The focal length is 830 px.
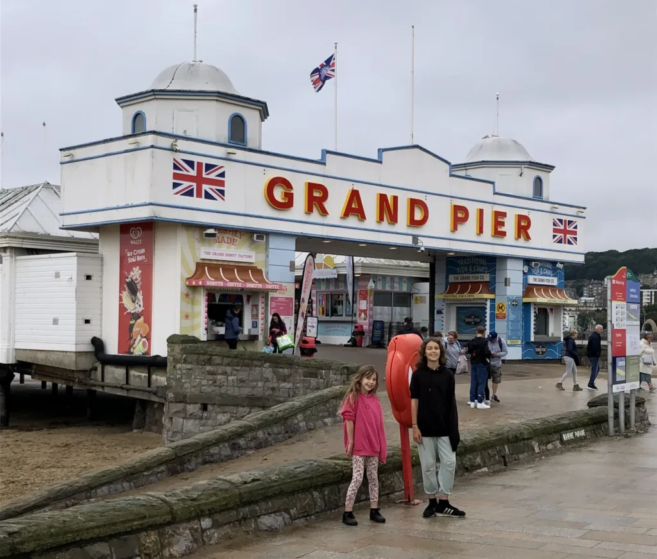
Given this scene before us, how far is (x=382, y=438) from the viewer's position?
808cm

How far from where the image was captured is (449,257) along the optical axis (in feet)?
102

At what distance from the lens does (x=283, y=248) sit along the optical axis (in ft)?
74.9

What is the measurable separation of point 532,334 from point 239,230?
1371cm

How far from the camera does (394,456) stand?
362 inches

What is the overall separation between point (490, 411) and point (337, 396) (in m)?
3.23

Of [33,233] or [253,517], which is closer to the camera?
[253,517]

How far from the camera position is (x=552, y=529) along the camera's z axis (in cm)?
734

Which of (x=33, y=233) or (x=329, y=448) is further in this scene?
(x=33, y=233)

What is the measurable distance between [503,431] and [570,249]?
884 inches

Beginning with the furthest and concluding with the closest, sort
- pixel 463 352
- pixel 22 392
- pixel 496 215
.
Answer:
pixel 22 392
pixel 496 215
pixel 463 352

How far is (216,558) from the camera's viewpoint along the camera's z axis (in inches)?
256

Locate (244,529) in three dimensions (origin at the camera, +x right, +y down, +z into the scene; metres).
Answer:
(-0.72, 2.17, 7.20)

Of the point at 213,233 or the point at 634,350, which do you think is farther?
the point at 213,233

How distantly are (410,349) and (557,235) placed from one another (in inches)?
961

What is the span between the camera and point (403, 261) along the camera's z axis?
38.9 meters

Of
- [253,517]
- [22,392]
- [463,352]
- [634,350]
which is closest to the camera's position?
[253,517]

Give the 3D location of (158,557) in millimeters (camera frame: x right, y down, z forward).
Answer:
(-1290, 2104, 6305)

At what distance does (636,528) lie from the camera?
733 cm

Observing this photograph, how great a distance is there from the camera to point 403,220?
2595 centimetres

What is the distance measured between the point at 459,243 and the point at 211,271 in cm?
1002

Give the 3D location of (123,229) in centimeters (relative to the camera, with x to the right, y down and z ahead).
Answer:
(-529, -129, 2150)

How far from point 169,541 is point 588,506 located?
4.32m
